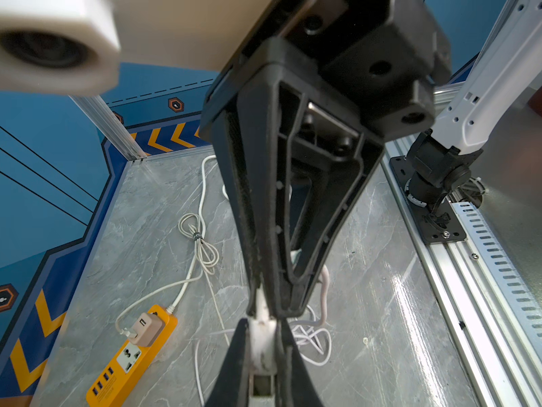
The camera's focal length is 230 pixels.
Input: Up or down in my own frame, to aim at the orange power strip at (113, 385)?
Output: Down.
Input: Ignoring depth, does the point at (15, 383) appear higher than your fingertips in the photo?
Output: No.
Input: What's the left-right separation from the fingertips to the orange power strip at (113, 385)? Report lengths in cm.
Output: Left 24.3 cm.
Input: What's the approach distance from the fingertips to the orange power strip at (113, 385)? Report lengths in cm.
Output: ~14.0 cm.
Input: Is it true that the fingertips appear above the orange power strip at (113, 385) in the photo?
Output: Yes.
